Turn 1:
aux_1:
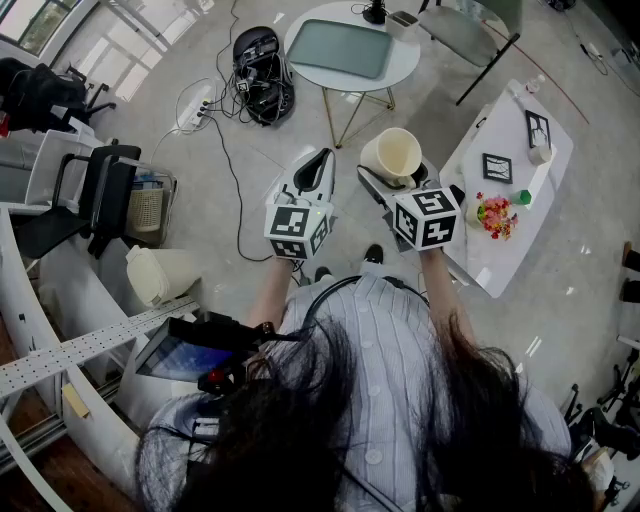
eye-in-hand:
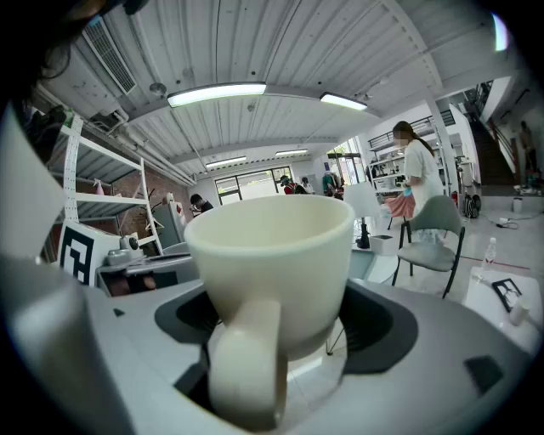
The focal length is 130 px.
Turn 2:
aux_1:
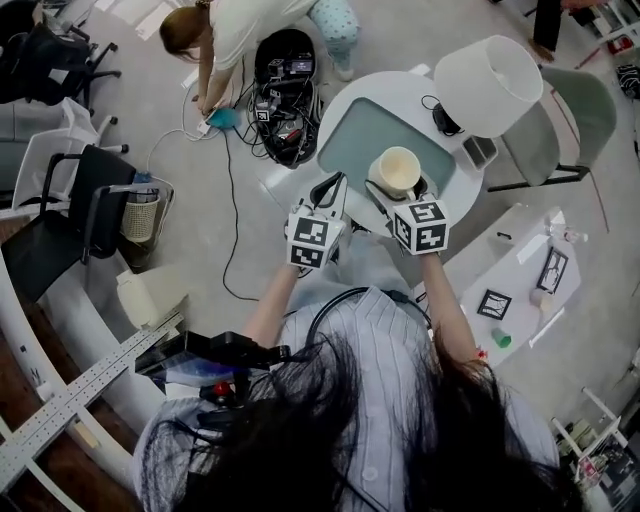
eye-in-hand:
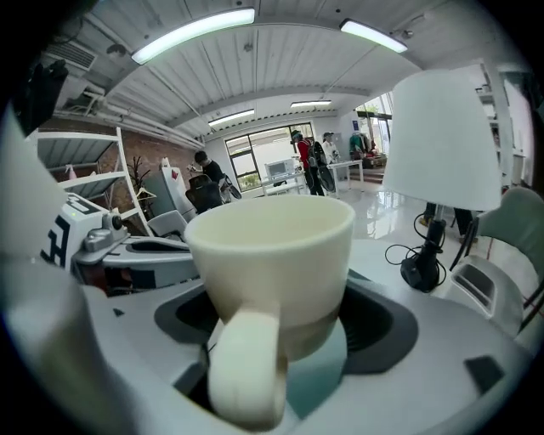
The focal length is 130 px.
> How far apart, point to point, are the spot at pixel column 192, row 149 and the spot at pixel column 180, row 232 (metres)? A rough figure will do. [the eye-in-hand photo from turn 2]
4.0
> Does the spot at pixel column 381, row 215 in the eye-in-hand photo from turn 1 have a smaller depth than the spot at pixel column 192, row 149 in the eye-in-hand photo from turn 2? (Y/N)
Y.
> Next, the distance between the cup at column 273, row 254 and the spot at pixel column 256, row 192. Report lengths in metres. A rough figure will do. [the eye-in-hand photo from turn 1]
5.1
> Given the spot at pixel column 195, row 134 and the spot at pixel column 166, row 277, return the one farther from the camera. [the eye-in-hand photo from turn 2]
spot at pixel column 195, row 134
